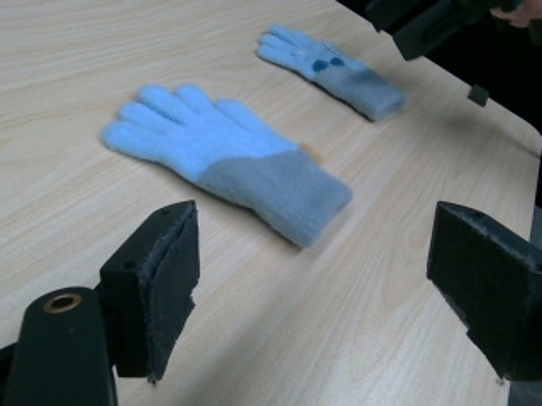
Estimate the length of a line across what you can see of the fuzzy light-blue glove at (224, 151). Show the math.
Real size ≈ 13.2 cm
Opposite edges: (128, 101), (337, 210)
Size in the image = √((337 - 128)² + (210 - 101)²) = 236 px
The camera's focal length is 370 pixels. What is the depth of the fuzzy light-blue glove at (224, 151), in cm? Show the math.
Depth = focal length × real size / size in the image = 370 × 13.2 / 236 = 20.7 cm
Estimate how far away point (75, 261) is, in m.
0.146
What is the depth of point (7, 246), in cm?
14.2
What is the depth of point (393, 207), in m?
0.236
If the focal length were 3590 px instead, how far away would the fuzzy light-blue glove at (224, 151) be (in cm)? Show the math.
Depth = focal length × real size / size in the image = 3590 × 13.2 / 236 = 200.8 cm
